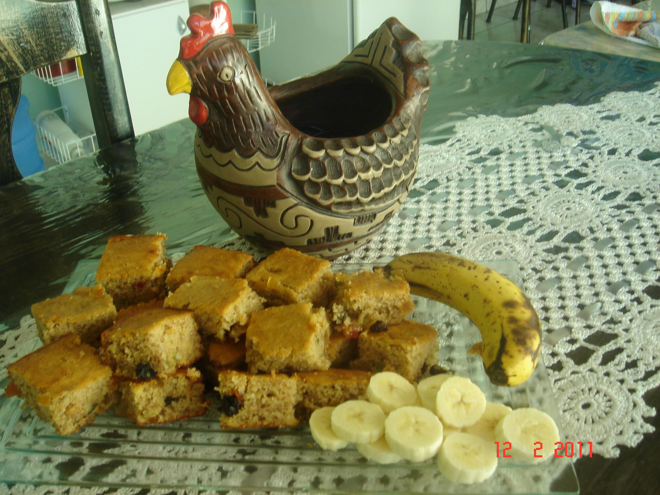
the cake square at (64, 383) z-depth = 530 mm
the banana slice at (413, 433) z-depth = 497 mm
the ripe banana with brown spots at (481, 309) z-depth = 576 mm
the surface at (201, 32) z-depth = 558 mm
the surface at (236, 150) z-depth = 596 mm
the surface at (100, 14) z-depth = 831 mm
